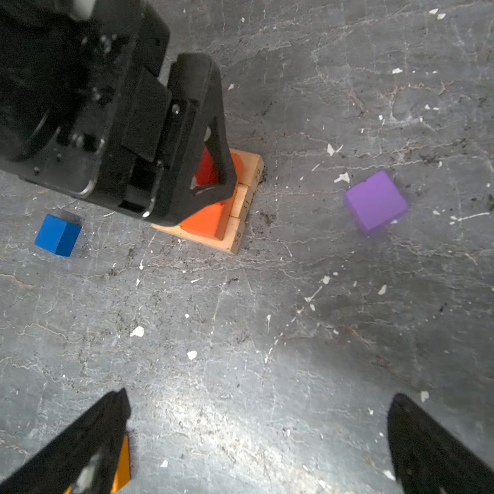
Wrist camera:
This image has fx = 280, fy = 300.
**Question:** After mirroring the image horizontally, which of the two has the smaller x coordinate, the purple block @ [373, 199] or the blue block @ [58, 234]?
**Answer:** The purple block.

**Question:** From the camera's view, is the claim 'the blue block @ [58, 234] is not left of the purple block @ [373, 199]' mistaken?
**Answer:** Yes.

